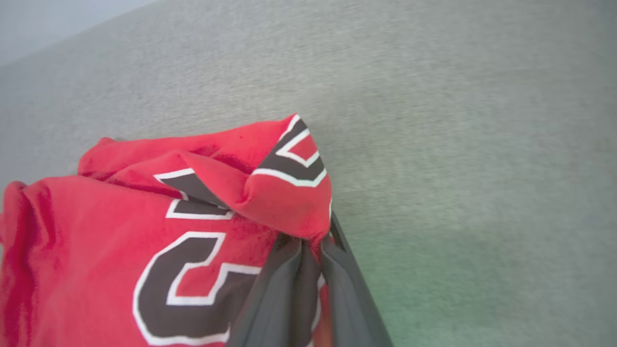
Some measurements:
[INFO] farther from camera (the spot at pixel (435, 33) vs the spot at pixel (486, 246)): the spot at pixel (435, 33)
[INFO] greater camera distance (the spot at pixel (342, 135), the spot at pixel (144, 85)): the spot at pixel (144, 85)
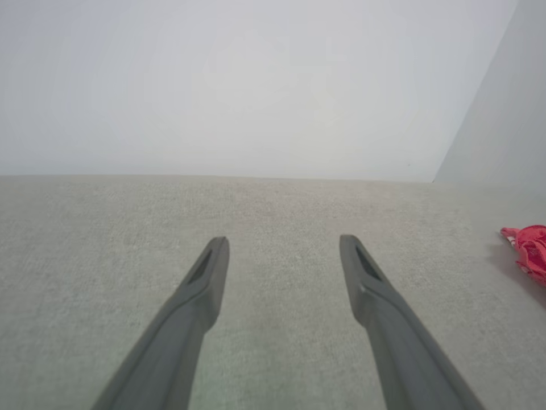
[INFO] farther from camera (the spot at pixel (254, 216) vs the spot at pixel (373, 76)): the spot at pixel (373, 76)
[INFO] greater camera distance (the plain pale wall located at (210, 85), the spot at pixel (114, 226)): the plain pale wall located at (210, 85)
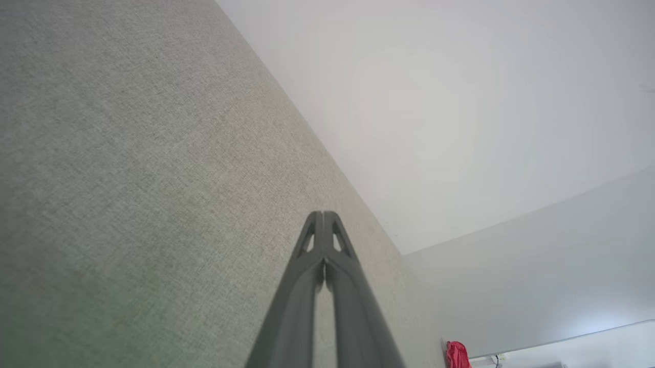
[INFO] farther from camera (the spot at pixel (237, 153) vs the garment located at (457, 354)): the garment located at (457, 354)
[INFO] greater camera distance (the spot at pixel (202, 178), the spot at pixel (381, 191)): the spot at pixel (381, 191)
